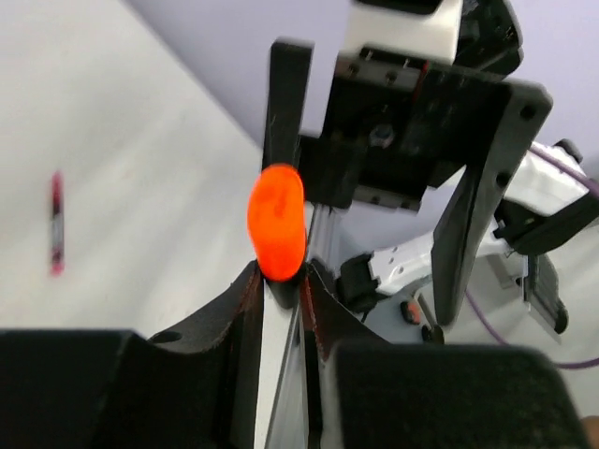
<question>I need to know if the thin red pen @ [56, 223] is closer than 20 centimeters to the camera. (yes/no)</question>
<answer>no</answer>
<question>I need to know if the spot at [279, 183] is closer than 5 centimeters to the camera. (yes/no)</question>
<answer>no</answer>
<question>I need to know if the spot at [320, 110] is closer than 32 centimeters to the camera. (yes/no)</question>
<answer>no</answer>
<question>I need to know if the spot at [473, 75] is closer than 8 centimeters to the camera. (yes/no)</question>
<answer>no</answer>
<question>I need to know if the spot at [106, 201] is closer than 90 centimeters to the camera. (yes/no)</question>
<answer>yes</answer>
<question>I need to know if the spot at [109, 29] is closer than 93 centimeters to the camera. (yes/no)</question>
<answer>yes</answer>
